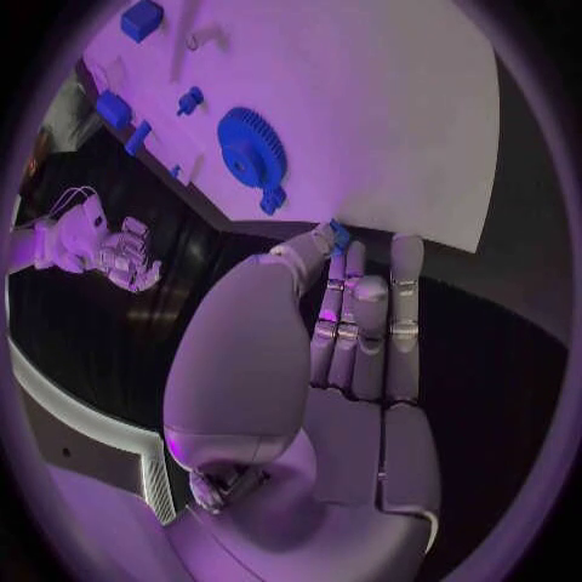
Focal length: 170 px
1. Relative to the camera, is the spot at pixel (306, 153) nearer than the spot at pixel (371, 132)?
no
2. Can you measure the spot at pixel (371, 132) to the gear @ (251, 144) in inches?
about 3.1 inches
3. What's the additional depth of the spot at pixel (234, 158) compared with the spot at pixel (300, 125) in inches?
about 0.9 inches
4. In this picture, how far from the camera is the spot at pixel (363, 216) in inches?
about 4.7 inches
5. Where along the depth axis is the gear @ (251, 144), counting from the camera in inches?
about 3.7 inches
6. What's the depth of the spot at pixel (307, 108) in this frame in inches?
about 2.7 inches
7. Is the spot at pixel (346, 204) more than 10 inches from where the picture was taken?
no
